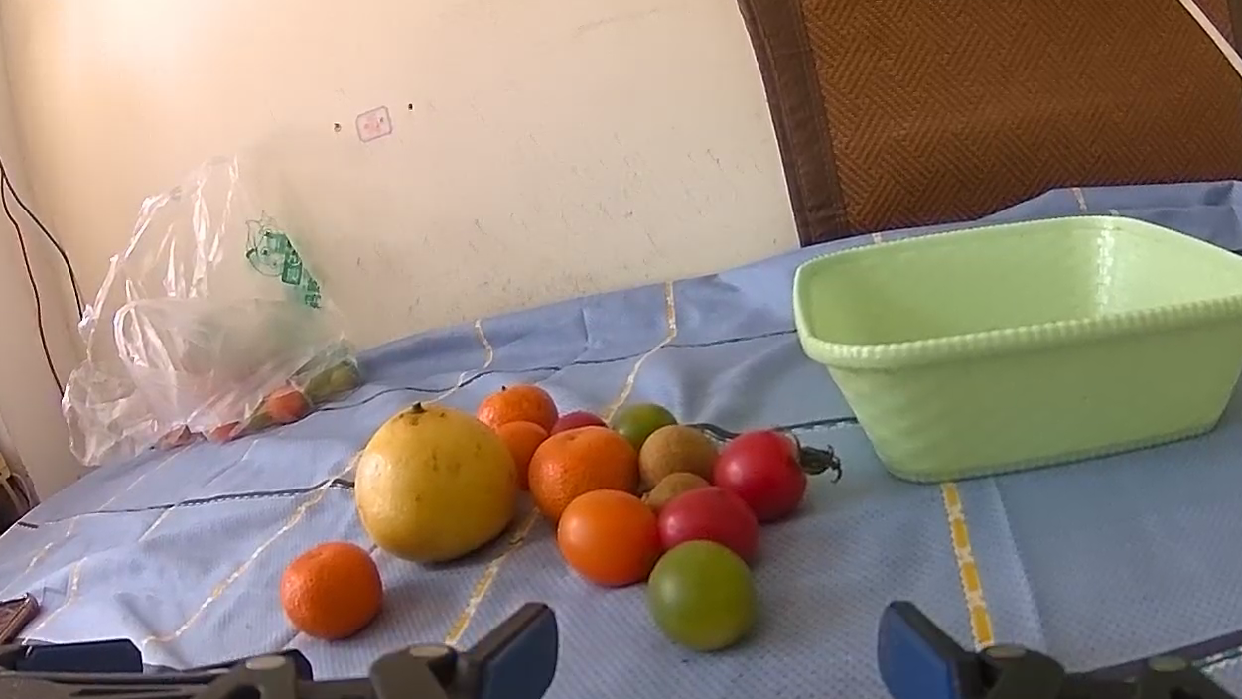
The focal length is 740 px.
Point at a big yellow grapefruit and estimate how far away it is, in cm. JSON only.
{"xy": [437, 483], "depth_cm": 24.8}
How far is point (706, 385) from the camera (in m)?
0.368
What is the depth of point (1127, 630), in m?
0.158
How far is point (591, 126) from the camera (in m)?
0.516
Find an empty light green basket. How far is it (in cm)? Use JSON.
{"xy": [1035, 379], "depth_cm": 20.6}
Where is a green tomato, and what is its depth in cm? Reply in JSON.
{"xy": [703, 594], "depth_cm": 18.7}
